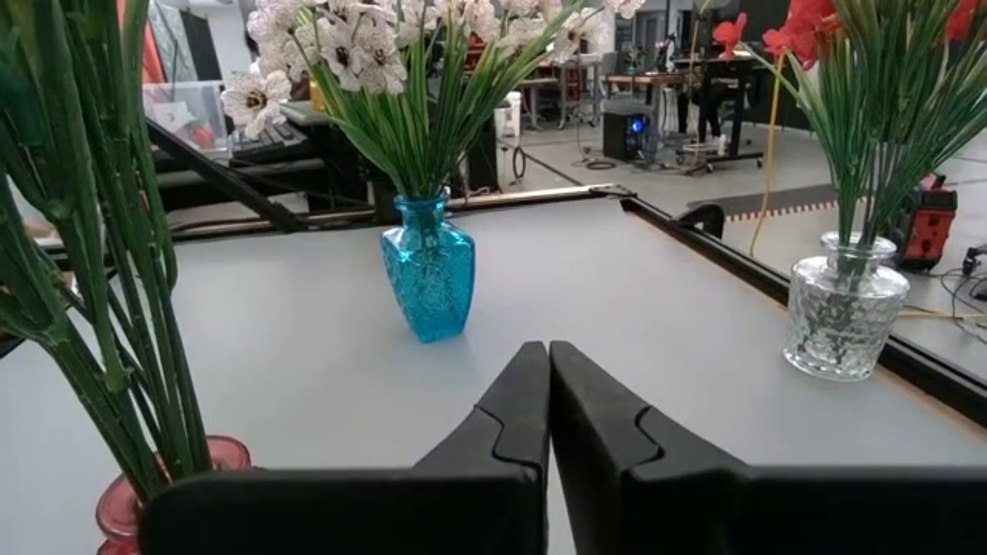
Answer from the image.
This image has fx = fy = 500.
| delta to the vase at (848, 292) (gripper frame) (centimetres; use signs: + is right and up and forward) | (24, -7, 23) |
